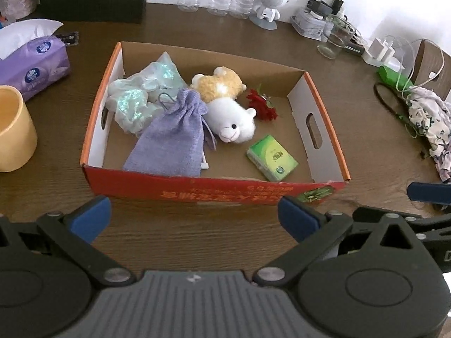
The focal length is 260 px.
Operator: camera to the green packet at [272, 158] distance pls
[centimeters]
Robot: Approximately 37 cm.
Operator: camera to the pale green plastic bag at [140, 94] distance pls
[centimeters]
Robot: Approximately 34 cm.
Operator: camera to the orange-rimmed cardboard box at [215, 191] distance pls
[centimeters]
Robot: Approximately 30 cm.
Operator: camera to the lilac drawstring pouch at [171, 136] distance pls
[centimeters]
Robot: Approximately 34 cm.
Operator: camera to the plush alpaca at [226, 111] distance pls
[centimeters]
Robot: Approximately 37 cm.
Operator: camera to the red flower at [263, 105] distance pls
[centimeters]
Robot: Approximately 41 cm.
